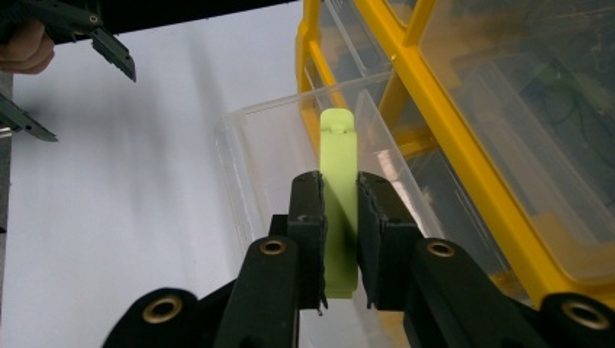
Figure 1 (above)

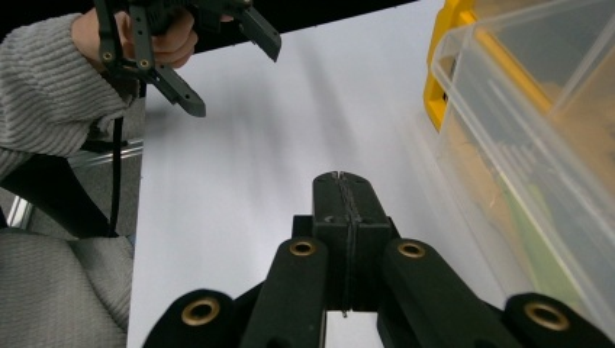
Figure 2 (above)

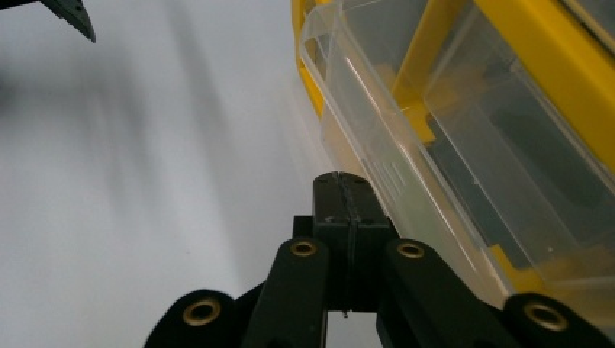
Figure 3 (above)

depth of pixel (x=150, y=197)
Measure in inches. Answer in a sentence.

The camera sees pixel (x=150, y=197) at a depth of 11.2 inches.

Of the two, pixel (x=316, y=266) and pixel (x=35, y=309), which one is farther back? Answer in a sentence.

Between pixel (x=316, y=266) and pixel (x=35, y=309), the object deeper in the scene is pixel (x=35, y=309).

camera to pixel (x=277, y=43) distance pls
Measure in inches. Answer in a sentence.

Pixel (x=277, y=43) lies at roughly 14.1 inches from the camera.

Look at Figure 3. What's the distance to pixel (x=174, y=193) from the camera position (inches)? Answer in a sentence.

Pixel (x=174, y=193) lies at roughly 11.2 inches from the camera.

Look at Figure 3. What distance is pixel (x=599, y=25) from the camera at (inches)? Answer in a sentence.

Pixel (x=599, y=25) lies at roughly 2.9 inches from the camera.

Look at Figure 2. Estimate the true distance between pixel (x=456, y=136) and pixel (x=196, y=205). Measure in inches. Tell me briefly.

Straight-line distance, pixel (x=456, y=136) to pixel (x=196, y=205): 10.4 inches.

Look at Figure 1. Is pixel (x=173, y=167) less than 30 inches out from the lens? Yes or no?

Yes

